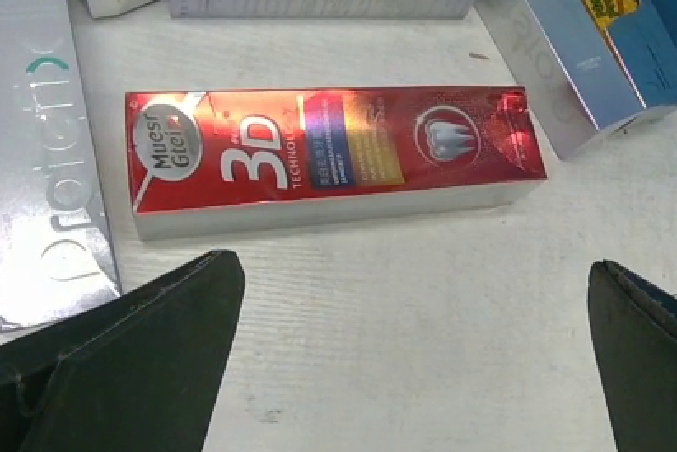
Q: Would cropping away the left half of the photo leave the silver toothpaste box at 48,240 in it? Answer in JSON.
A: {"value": "no"}
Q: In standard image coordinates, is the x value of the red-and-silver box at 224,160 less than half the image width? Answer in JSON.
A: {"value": "yes"}
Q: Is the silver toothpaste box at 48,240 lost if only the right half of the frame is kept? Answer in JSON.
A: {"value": "yes"}
